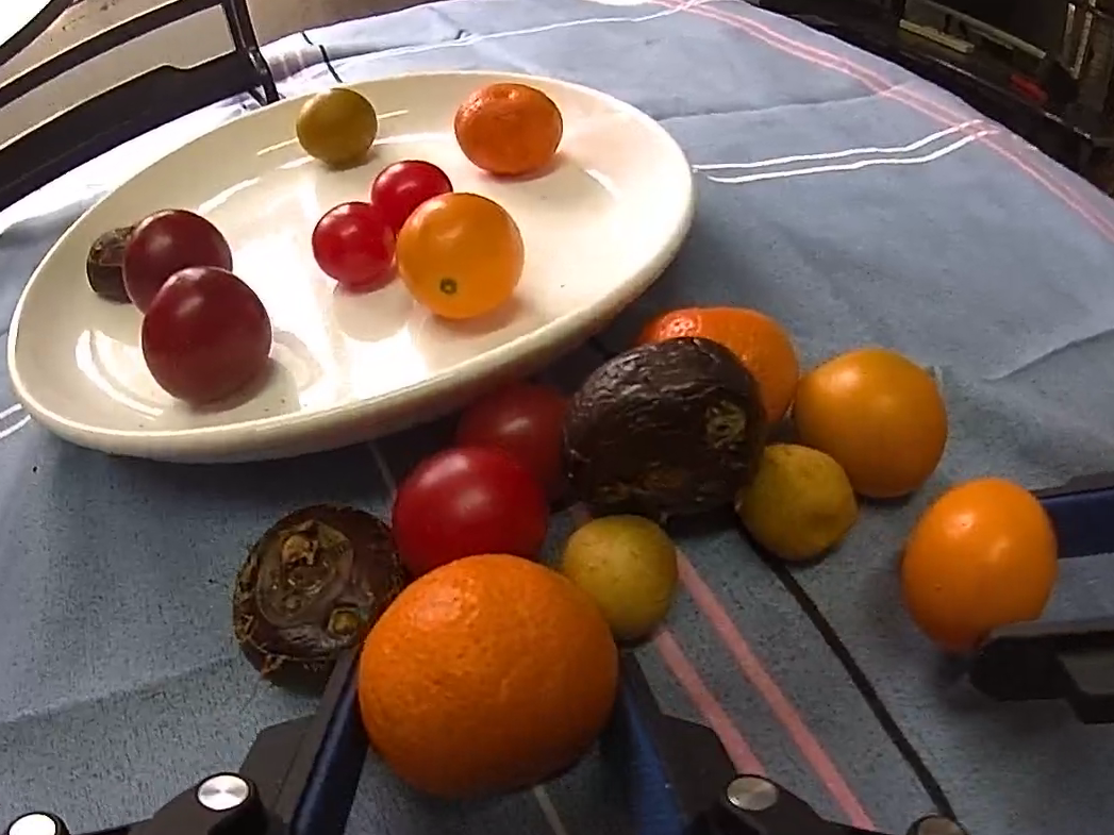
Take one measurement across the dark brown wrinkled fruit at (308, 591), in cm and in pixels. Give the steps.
Actual span ≈ 4.1 cm
Opposite edges: (253, 664), (368, 514)
Span in the image = √((368 - 253)² + (664 - 514)²) = 189 px
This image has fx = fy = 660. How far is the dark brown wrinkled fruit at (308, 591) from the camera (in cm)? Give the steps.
Depth = focal length × actual span / span in the image = 660 × 4.1 / 189 = 14.3 cm
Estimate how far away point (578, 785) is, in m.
0.118
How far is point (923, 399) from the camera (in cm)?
13.0
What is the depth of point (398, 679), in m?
0.096
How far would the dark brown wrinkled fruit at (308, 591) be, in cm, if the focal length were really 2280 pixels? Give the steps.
Depth = focal length × actual span / span in the image = 2280 × 4.1 / 189 = 49.5 cm
